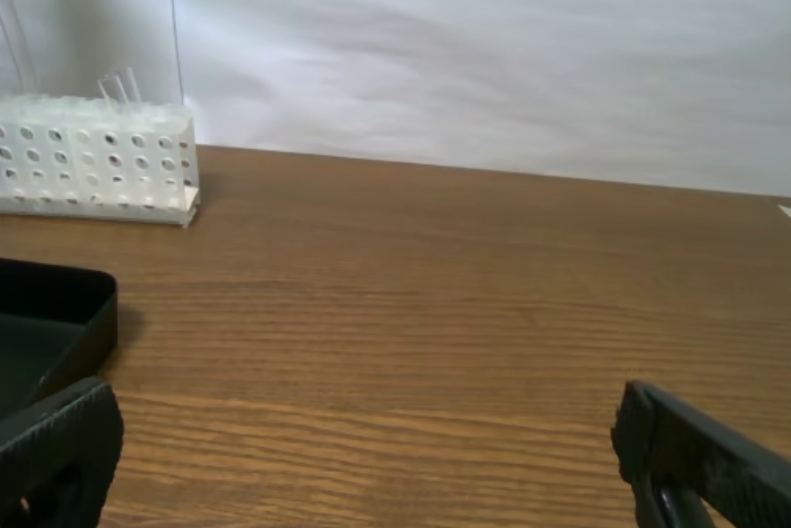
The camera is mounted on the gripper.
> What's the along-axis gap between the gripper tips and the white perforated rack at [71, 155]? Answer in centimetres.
Looks like 34.2 cm.
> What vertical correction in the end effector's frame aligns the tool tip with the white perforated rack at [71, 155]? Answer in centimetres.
Move the gripper 5.8 cm down.
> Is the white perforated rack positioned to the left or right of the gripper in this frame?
Going by the photo, left.
